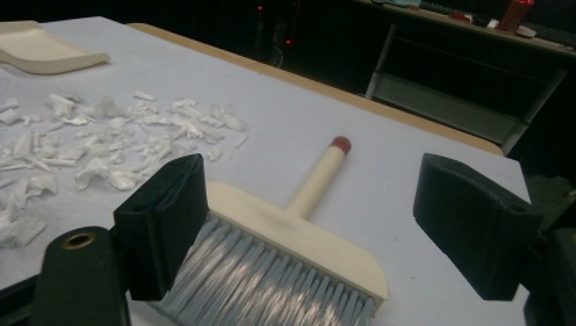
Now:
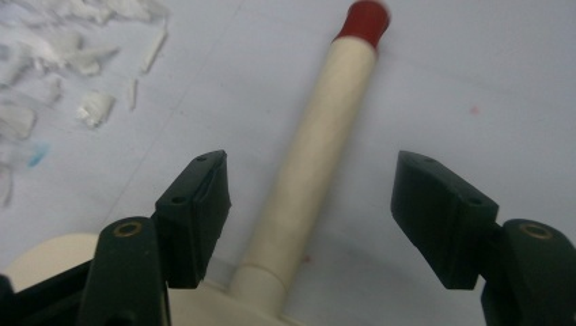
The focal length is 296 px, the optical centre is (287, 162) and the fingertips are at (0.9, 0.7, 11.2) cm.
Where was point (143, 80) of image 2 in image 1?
[236, 150]
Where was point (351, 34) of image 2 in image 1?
[335, 145]
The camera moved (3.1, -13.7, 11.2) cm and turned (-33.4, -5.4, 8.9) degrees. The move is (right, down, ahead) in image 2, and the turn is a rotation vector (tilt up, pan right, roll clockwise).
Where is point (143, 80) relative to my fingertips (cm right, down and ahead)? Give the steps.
Same point in image 1: (236, 150)
Lens distortion: small
Corrected for the turn = (236, 150) rotated by (33.4, 5.4, -8.9) degrees = (240, -40)
Shift in y = -40 - 80 = -120 px
Pixels from centre = -40 - 162 = -202 px
Depth = (focal length × move down - pixels from centre × move ahead) / shift = (296 × (-13.7) - (-202) × 11.2) / (-120) = (-4055.2 - (-2262.4)) / (-120) = -1792.8 / (-120) = 14.9 cm
Right of the camera = (x - centre x) × depth / focal length = (143 - 287) × 14.9 / 296 = -7.2 cm
Down from the camera = (y - centre y) × depth / focal length = (80 - 162) × 14.9 / 296 = -4.1 cm
Offset = (right, down, depth) - fingertips = (-7.2, -4.1, 14.9) - (0.9, 0.7, 11.2) = (-8.1, -4.8, 3.7) cm
Between the fingers? no
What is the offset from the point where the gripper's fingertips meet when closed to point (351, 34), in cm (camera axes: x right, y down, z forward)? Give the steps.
Same point in image 1: (335, 145)
Lens distortion: small
Corrected for the turn = (335, 145) rotated by (33.4, 5.4, -8.9) degrees = (361, -74)
Shift in y = -74 - 34 = -108 px
Pixels from centre = -74 - 162 = -236 px
Depth = (focal length × move down - pixels from centre × move ahead) / shift = (296 × (-13.7) - (-236) × 11.2) / (-108) = (-4055.2 - (-2643.2)) / (-108) = -1412 / (-108) = 13.1 cm
Right of the camera = (x - centre x) × depth / focal length = (351 - 287) × 13.1 / 296 = 2.8 cm
Down from the camera = (y - centre y) × depth / focal length = (34 - 162) × 13.1 / 296 = -5.7 cm
Offset = (right, down, depth) - fingertips = (2.8, -5.7, 13.1) - (0.9, 0.7, 11.2) = (1.9, -6.4, 1.9) cm
Between the fingers? no
